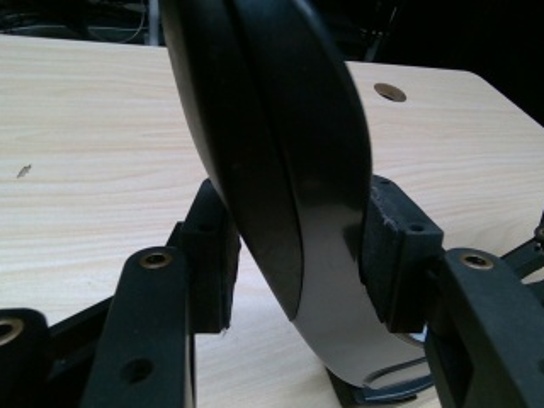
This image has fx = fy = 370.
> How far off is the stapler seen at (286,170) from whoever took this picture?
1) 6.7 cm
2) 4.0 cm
1
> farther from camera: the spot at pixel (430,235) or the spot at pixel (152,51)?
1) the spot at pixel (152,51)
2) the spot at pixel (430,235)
1
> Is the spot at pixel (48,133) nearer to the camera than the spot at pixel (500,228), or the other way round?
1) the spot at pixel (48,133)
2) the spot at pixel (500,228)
1
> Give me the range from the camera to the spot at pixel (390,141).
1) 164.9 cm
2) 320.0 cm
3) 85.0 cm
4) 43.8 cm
4
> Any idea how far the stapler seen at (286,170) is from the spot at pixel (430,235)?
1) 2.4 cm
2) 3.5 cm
2
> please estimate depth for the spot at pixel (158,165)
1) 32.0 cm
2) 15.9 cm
1
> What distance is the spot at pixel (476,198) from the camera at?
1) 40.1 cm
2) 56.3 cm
1
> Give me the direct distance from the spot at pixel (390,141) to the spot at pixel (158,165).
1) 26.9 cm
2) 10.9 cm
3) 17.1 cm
1
